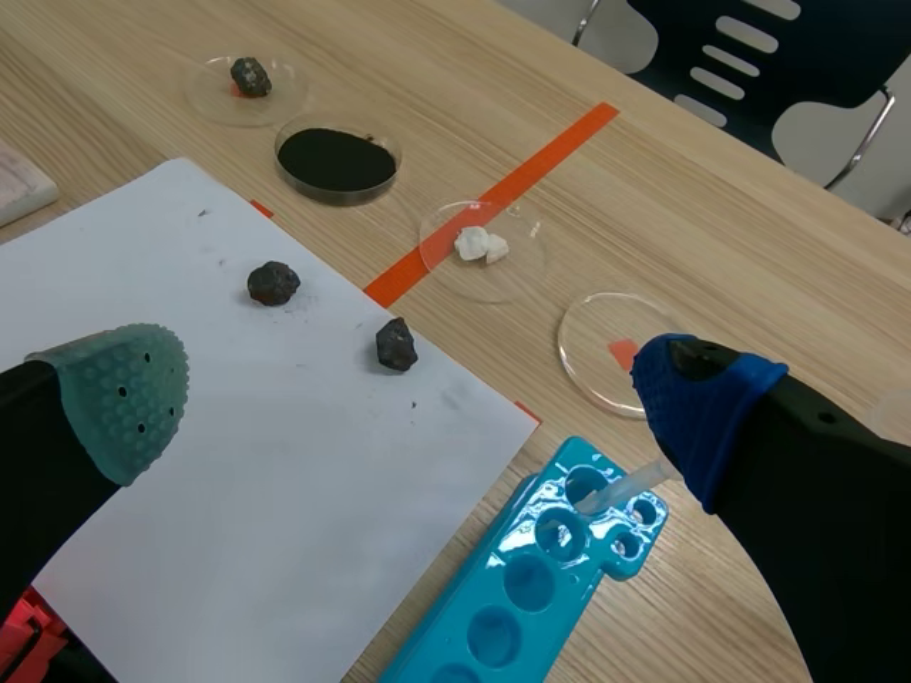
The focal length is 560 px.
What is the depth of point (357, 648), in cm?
24.0
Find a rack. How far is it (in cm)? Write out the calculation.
Location: (548, 569)
Edges: (470, 553), (572, 629)
Size in pixels = √((572 - 470)² + (629 - 553)²) = 127 px
True size ≈ 4.3 cm
Depth = focal length × true size / size in pixels = 560 × 4.3 / 127 = 19.0 cm
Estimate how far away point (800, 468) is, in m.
0.076
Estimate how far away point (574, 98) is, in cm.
50.6
